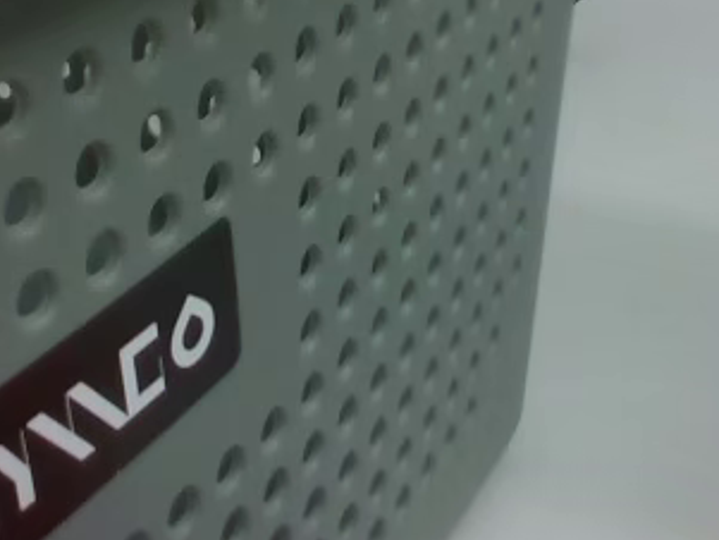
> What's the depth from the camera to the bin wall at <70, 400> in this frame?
~154 mm
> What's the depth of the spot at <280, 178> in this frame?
~181 mm
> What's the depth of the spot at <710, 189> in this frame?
~438 mm
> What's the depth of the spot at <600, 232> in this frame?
~413 mm
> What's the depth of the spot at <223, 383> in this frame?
~181 mm
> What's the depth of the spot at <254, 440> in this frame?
~192 mm
